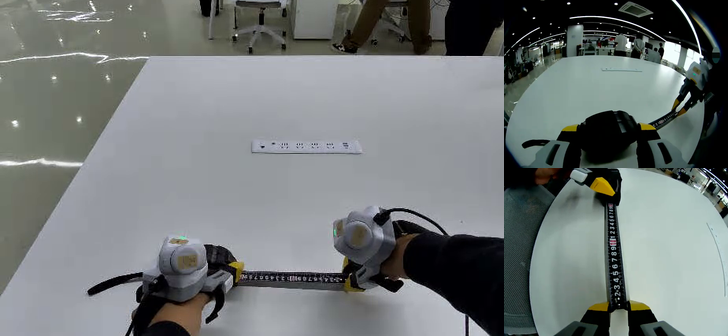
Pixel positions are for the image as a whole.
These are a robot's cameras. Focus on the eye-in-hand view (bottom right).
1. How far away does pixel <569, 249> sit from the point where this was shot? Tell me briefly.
That's 6.0 inches.
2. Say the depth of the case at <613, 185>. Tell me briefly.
I'd say 5.8 inches.
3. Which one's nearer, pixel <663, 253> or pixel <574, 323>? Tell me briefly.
That would be pixel <574, 323>.
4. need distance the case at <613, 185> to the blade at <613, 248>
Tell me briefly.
Around 5.2 inches.
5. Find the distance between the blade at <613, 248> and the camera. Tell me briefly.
Approximately 5.4 inches.
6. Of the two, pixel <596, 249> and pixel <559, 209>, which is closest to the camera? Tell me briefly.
Pixel <596, 249>, it seems.
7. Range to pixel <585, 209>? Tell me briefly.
7.6 inches or so.
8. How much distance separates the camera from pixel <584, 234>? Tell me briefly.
Close to 6.4 inches.
